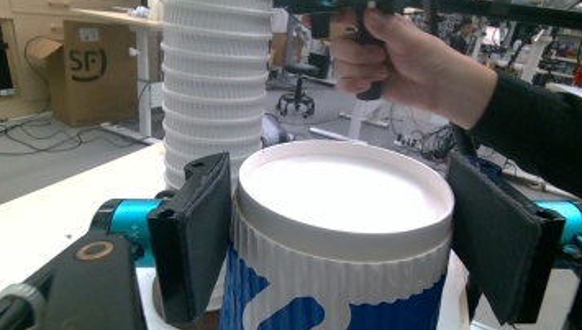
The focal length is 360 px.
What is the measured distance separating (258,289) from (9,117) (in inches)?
115.26

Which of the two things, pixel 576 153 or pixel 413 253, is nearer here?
pixel 413 253

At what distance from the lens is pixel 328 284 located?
0.241 ft

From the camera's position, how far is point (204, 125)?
0.256 metres

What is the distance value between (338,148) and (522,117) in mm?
276

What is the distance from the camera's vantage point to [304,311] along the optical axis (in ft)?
0.251

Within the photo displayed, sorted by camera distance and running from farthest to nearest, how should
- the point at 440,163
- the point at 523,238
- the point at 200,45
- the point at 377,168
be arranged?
1. the point at 440,163
2. the point at 200,45
3. the point at 377,168
4. the point at 523,238

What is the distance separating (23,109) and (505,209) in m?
2.990

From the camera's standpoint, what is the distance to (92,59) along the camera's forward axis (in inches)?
91.89

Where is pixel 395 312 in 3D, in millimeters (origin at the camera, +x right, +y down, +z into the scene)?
(23, 32, 76)

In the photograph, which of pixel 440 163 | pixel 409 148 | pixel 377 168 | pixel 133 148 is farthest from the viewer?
pixel 409 148

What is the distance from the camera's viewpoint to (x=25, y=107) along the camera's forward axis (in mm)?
2429

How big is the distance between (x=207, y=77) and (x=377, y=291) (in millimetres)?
203

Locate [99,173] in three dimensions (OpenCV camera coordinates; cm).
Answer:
(-29.5, 1.3, 56.0)

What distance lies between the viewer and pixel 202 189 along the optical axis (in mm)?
80

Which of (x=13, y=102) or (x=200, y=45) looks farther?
(x=13, y=102)

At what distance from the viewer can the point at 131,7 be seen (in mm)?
2913

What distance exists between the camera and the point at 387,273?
73mm

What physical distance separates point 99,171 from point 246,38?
0.429 meters

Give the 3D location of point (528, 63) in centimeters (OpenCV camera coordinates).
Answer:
(177.6, -76.0, 258.1)

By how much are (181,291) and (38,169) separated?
7.006 feet

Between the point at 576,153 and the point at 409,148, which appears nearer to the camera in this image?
the point at 576,153

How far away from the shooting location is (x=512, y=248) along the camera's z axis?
0.071 m
